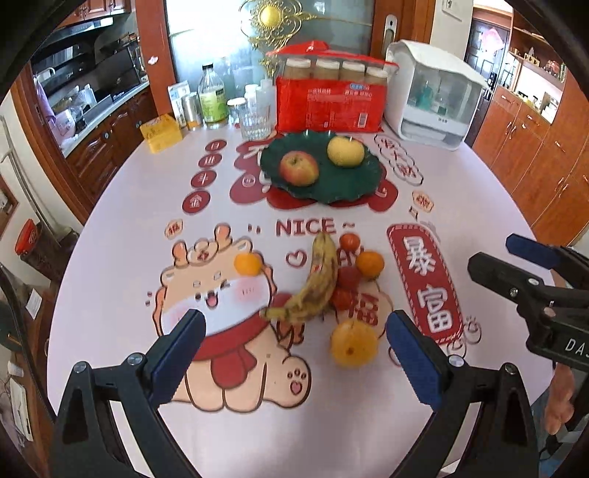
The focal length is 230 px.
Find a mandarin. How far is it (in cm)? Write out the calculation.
Pixel: (370, 263)
Edges: (357, 256), (381, 272)
Apparent span = √((381 - 357)² + (272 - 256)²) = 29 px
Actual span ≈ 3.7 cm
Distance = focal length × actual span / apparent span = 230 × 3.7 / 29 = 29.3 cm
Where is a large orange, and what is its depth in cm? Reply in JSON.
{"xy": [354, 343], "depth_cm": 20.4}
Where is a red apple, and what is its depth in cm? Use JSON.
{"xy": [299, 168], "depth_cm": 34.6}
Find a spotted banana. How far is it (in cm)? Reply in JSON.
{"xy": [313, 281], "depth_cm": 24.7}
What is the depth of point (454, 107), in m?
0.414
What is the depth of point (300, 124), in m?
0.490
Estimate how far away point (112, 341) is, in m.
0.231
